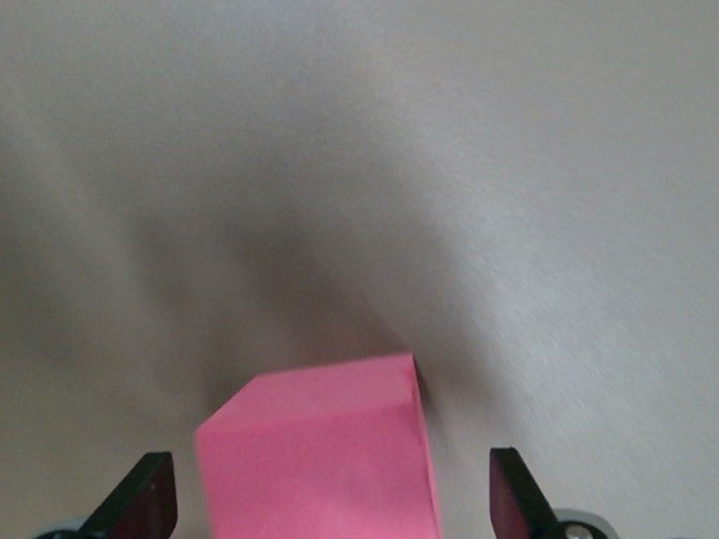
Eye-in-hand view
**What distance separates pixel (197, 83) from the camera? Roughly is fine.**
Somewhere near 19 cm.

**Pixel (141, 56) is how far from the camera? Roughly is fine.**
Looks like 20 cm.

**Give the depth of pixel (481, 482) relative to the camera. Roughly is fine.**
Around 19 cm.

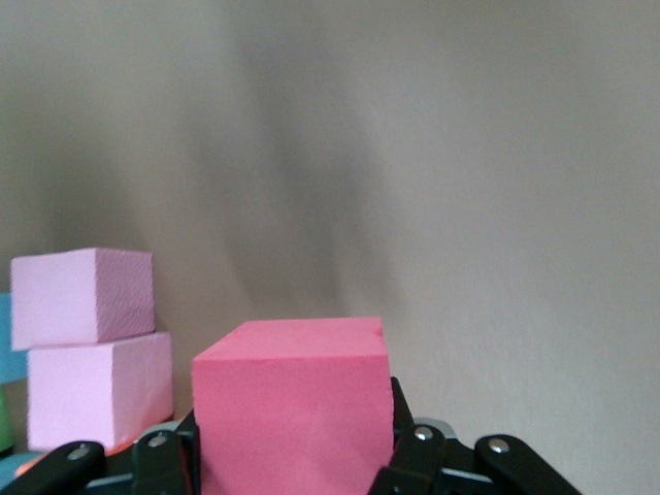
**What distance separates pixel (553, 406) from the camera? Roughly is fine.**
Somewhere near 24 cm.

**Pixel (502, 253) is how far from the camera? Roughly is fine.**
Looks like 26 cm.

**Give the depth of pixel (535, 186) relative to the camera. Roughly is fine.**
Around 26 cm.

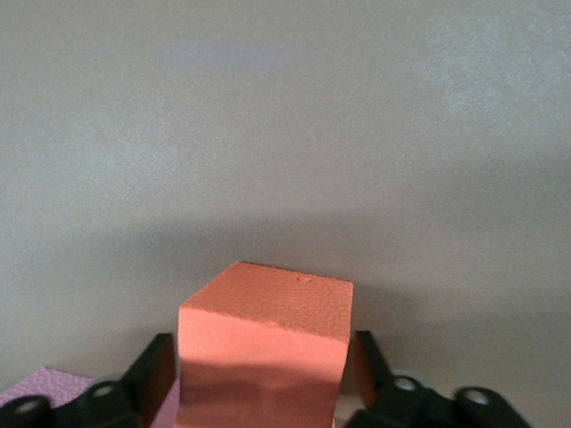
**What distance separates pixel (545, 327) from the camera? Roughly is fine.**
Somewhere near 15 cm.

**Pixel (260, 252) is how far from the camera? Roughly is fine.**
Looks like 17 cm.

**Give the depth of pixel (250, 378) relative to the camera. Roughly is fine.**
Around 12 cm.

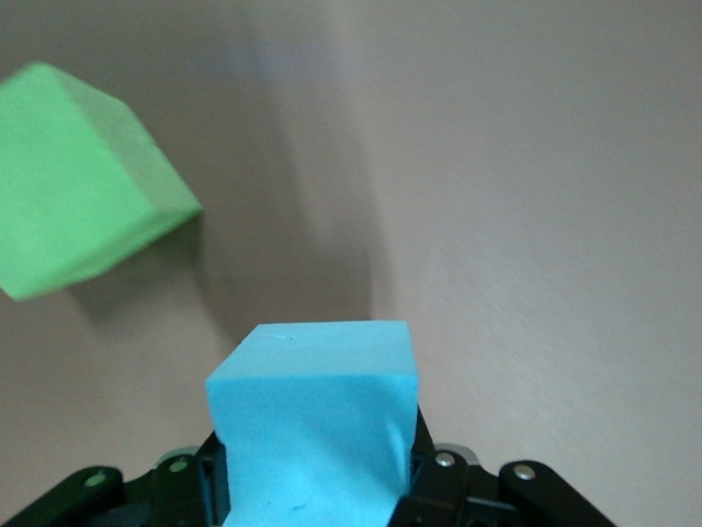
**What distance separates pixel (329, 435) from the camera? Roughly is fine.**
Somewhere near 12 cm.

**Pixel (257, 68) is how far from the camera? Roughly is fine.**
Looks like 19 cm.

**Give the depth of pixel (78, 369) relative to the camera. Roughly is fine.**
Around 22 cm.

